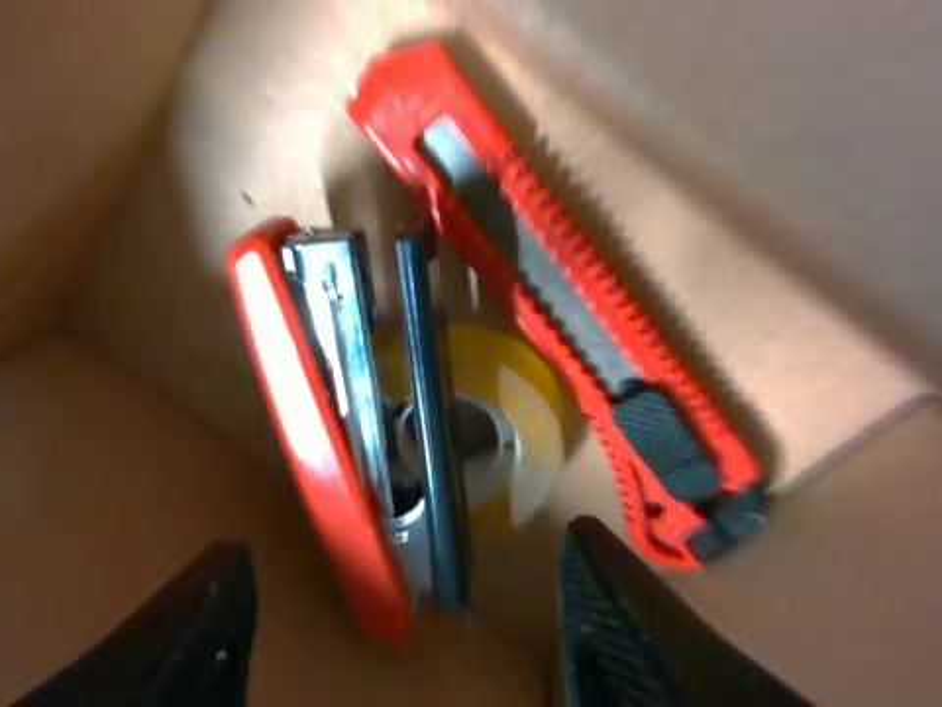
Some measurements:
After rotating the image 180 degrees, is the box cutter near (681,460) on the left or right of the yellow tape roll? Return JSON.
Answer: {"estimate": "left"}
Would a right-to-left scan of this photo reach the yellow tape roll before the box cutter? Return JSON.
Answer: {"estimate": "no"}
